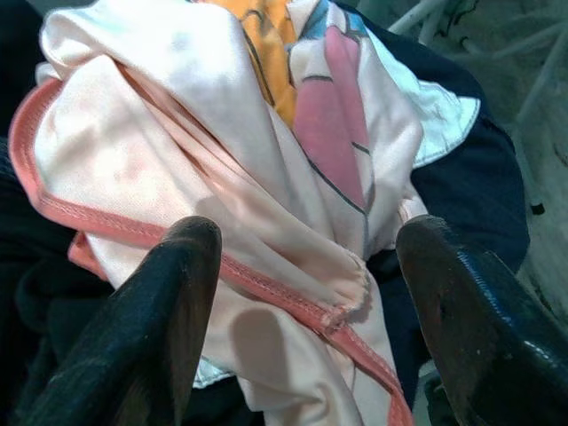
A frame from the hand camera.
- Depth of the spot at pixel (x=223, y=224) from the viewer?
- 132 millimetres
- Depth of the spot at pixel (x=270, y=350) from the viewer?
- 143 millimetres
- Depth of the spot at pixel (x=287, y=285) from the viewer?
- 139 millimetres
- Depth of the spot at pixel (x=498, y=134) from the viewer?
- 219 millimetres
- Depth of the spot at pixel (x=25, y=174) from the viewer?
- 138 millimetres
- Depth of the spot at pixel (x=315, y=326) from the viewer?
- 146 millimetres
- Let me know the depth of the spot at pixel (x=211, y=400).
- 143 millimetres
